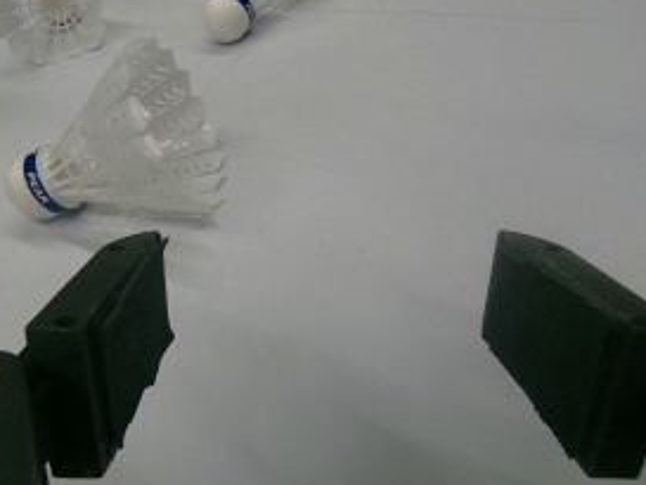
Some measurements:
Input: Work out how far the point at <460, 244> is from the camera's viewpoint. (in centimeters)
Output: 16.9 cm.
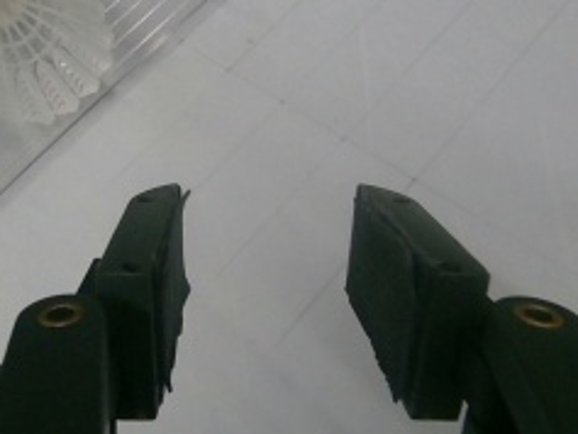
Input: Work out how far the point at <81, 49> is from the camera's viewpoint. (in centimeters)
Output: 22.2 cm.
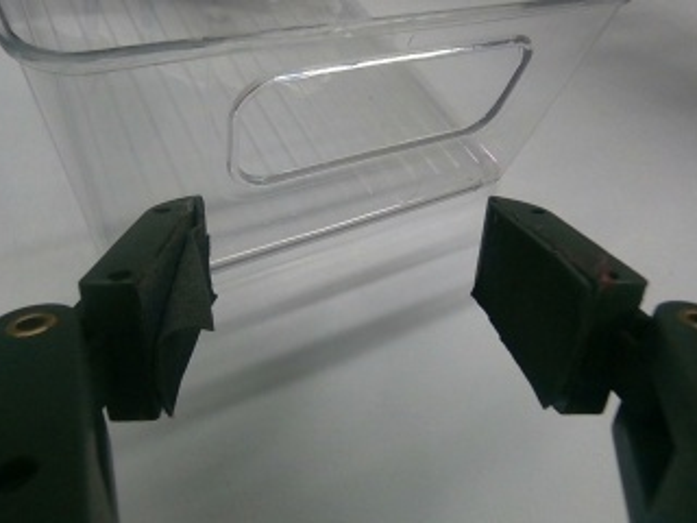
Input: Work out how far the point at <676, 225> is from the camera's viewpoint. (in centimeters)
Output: 20.7 cm.
